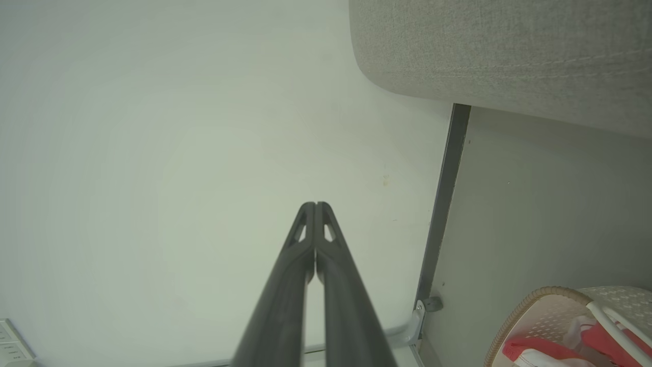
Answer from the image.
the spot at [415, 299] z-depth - 0.943 metres
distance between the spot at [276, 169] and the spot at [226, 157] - 0.118 metres
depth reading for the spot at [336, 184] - 0.664 metres
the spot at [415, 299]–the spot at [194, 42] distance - 1.013 metres
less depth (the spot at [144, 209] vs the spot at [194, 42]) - The spot at [194, 42]
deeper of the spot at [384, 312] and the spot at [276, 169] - The spot at [384, 312]
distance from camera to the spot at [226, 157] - 0.580 metres
